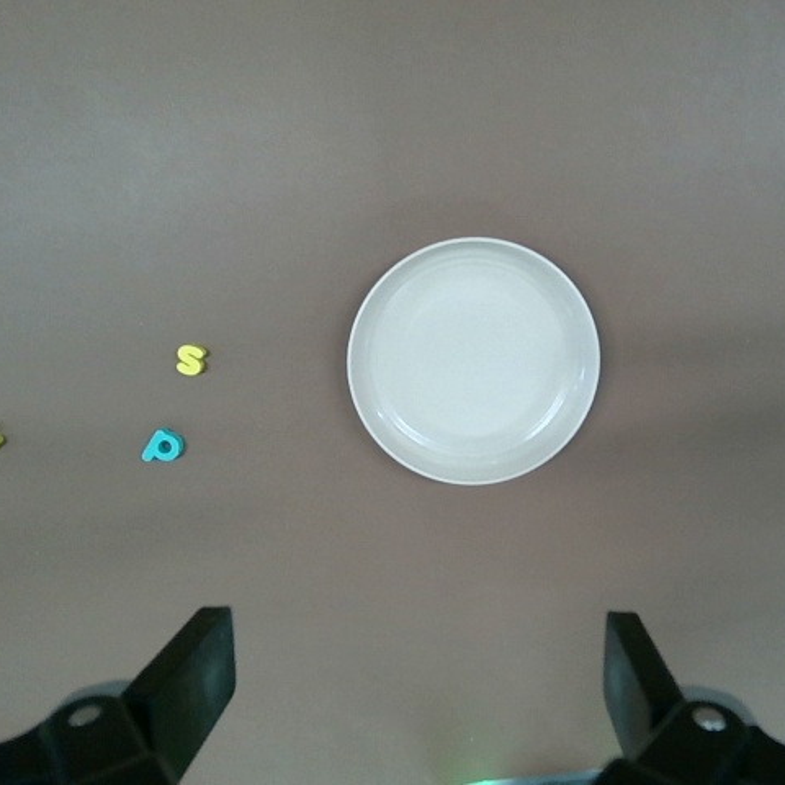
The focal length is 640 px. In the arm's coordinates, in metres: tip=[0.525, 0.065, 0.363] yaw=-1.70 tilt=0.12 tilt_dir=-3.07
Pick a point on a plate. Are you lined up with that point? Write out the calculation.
Plate: at (475, 352)
Going straight down, the gripper lands at: (438, 366)
Offset right in the image ≈ 0.030 m
Offset up in the image ≈ 0.011 m
Image right, in the arm's axes = (cos(yaw), sin(yaw)) = (cos(-1.70), sin(-1.70)) = (-0.129, -0.992)
Image up, in the arm's axes = (-sin(yaw), cos(yaw)) = (0.992, -0.129)
Move = offset right * image right + offset up * image up = 0.030 * (-0.129, -0.992) + 0.011 * (0.992, -0.129) = (0.007, -0.031) m
Target = tip + move = (0.525, 0.065) + (0.007, -0.031) = (0.532, 0.034) m
Distance to move = sqrt(0.007^2 + (-0.031)^2) = 0.032 m
Lined up (within 0.02 m)? 0.032 >= 0.02, so no
